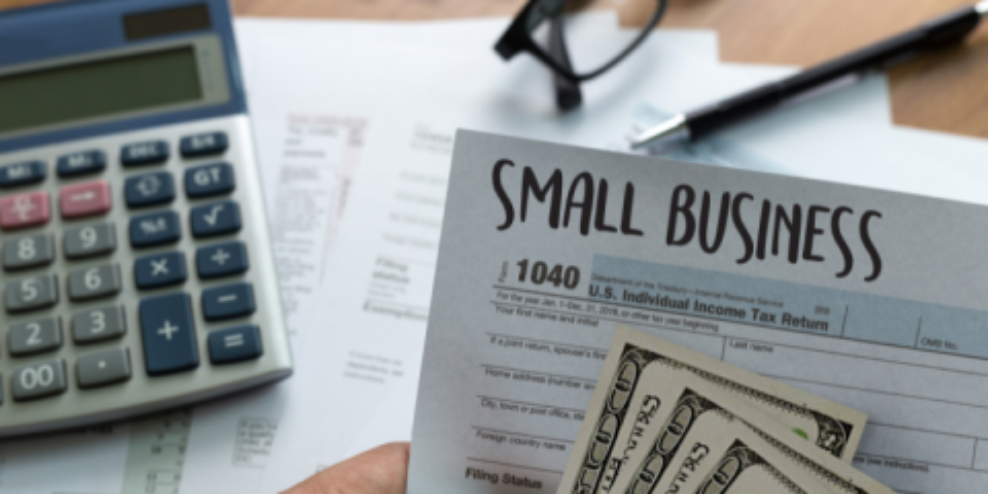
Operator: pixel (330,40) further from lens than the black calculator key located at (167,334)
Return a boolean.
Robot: true
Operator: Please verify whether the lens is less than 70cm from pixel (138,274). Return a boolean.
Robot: true
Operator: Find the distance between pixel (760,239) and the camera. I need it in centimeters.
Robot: about 24.7cm
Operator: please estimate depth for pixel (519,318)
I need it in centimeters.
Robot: about 25.2cm
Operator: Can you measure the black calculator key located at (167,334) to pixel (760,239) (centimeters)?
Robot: about 18.1cm
